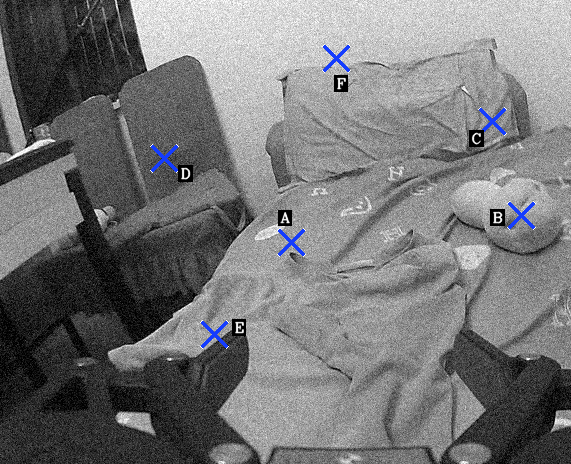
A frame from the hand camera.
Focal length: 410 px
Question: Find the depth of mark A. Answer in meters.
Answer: 0.81

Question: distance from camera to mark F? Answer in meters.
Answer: 1.27

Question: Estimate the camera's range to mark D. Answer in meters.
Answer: 1.50

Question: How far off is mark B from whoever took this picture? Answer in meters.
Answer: 0.52

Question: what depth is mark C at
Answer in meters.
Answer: 1.01

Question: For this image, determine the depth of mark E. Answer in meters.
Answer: 0.55

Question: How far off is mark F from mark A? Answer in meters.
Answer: 0.76

